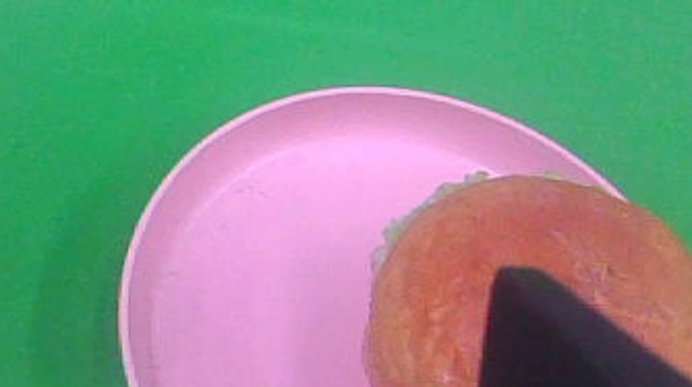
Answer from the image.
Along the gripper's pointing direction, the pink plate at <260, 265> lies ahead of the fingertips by 0.244 meters.
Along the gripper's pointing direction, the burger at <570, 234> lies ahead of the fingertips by 0.161 meters.
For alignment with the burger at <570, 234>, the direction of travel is right.
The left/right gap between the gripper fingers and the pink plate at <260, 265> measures 0.030 meters to the right.
